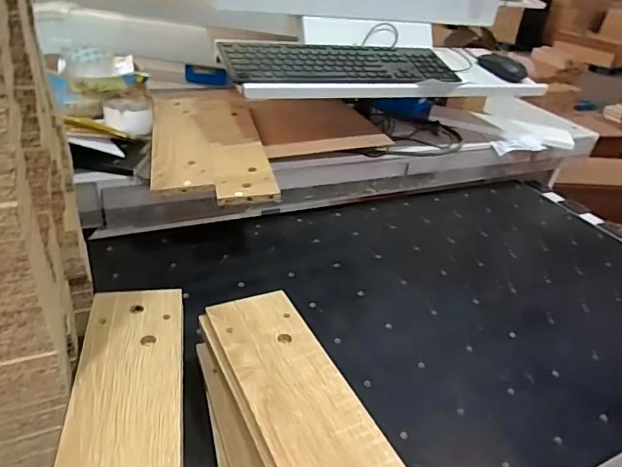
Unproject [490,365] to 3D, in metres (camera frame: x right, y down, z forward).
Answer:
(0.236, 0.173, 0.622)

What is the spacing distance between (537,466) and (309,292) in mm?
354

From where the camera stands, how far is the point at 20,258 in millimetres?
328

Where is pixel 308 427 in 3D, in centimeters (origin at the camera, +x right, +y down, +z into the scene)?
(-0.2, 16.1, 39.3)

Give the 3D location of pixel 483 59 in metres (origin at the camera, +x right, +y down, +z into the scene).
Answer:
(0.354, -0.357, 0.971)

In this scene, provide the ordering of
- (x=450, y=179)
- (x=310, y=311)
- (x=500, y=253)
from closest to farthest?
(x=310, y=311), (x=500, y=253), (x=450, y=179)

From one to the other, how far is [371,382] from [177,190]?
0.371m

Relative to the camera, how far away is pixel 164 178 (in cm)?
68.6

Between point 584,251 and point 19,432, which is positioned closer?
point 19,432

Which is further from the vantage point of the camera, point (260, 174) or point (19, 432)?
point (260, 174)

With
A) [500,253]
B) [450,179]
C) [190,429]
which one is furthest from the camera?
[450,179]

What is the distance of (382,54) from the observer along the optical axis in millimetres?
872

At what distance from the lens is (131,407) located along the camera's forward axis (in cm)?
40.2

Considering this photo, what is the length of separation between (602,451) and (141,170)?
0.703 meters

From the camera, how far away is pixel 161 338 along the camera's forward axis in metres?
0.468

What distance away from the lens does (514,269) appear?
822mm

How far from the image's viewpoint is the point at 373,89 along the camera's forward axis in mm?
803

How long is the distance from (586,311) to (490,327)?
0.626 ft

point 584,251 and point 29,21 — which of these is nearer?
point 29,21

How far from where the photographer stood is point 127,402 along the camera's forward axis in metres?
0.406

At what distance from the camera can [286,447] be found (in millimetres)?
375

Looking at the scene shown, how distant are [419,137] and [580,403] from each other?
57.8 centimetres

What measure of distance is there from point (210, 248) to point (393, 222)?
353 mm
